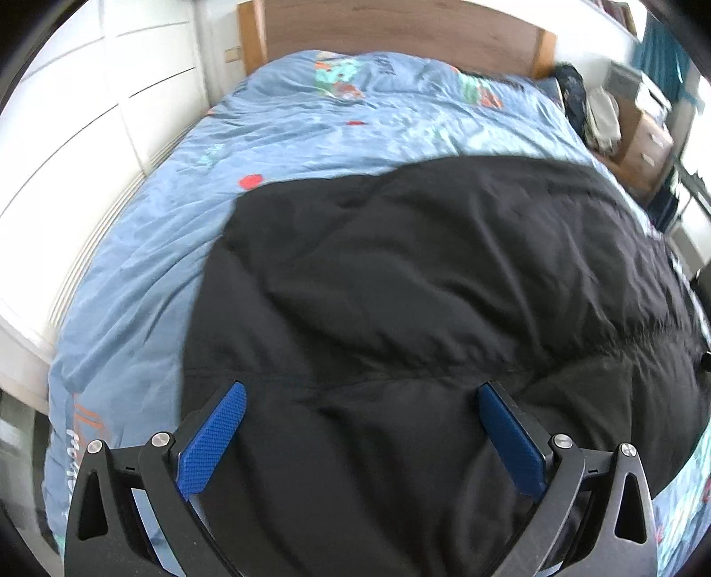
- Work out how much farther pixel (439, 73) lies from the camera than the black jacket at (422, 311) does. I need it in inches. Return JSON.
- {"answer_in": 23.8}
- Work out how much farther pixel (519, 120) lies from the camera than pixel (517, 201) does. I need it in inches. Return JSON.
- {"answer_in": 21.2}
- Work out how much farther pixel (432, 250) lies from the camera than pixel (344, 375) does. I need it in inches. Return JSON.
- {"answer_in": 0.8}
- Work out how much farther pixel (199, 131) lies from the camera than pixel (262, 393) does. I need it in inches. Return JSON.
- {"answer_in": 18.5}
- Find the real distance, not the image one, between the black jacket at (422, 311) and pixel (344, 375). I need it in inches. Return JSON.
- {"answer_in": 1.9}
